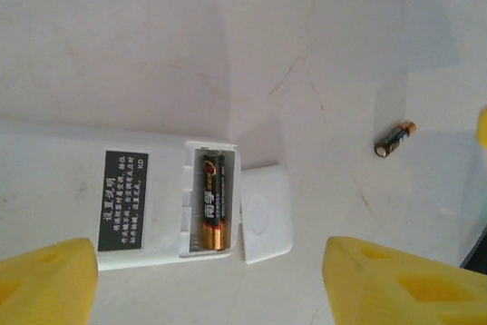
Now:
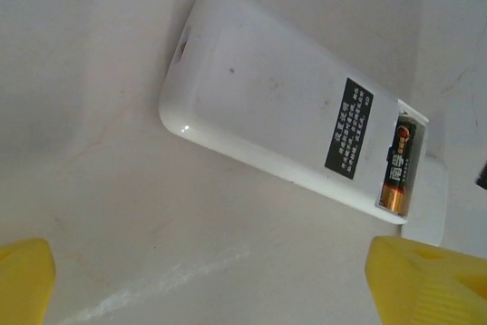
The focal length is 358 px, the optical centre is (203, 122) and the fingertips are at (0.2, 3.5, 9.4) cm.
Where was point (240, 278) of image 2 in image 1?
out of view
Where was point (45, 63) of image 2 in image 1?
out of view
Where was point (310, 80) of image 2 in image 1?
[52, 175]
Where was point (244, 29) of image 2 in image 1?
out of view
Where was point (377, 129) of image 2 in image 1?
[161, 186]
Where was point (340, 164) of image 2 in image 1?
[119, 241]
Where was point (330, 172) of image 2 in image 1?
[107, 254]
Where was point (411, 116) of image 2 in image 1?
[213, 149]
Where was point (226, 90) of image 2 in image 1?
out of view
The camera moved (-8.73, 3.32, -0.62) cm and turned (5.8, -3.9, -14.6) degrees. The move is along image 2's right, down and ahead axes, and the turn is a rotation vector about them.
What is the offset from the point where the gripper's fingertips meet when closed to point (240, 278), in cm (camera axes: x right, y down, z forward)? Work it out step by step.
In image 1: out of view, so can't triangulate
Depth: about 13.6 cm
Right of the camera = (x - centre x) * depth / focal length = (240 - 203) * 13.6 / 358 = 1.4 cm
Down from the camera = (y - centre y) * depth / focal length = (278 - 122) * 13.6 / 358 = 5.9 cm
From the fingertips = (right, down, depth) - fingertips = (1.4, 5.9, 13.6) - (0.2, 3.5, 9.4) = (1.2, 2.4, 4.2) cm
Would the fingertips close on that exact spot? no
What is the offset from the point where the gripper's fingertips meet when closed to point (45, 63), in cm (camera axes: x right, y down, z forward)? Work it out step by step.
In image 1: out of view, so can't triangulate
Depth: about 10.4 cm
Right of the camera = (x - centre x) * depth / focal length = (45 - 203) * 10.4 / 358 = -4.6 cm
Down from the camera = (y - centre y) * depth / focal length = (63 - 122) * 10.4 / 358 = -1.7 cm
From the fingertips = (right, down, depth) - fingertips = (-4.6, -1.7, 10.4) - (0.2, 3.5, 9.4) = (-4.8, -5.2, 1.0) cm
Would the fingertips close on that exact spot? no
